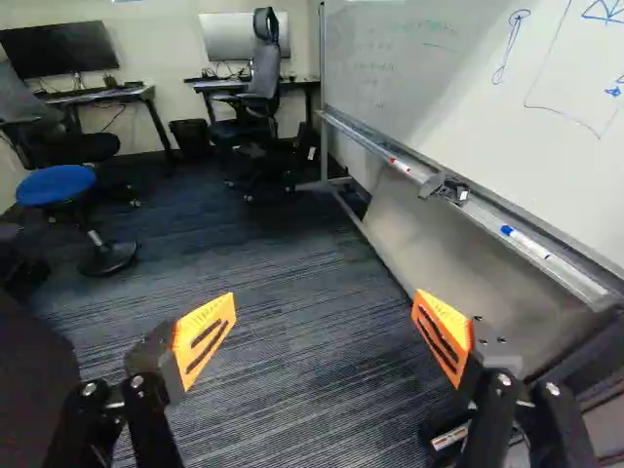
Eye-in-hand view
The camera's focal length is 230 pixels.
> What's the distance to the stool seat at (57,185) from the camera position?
About 105 cm.
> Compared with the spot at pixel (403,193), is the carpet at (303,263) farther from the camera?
Yes.
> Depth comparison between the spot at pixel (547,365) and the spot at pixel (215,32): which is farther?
The spot at pixel (215,32).
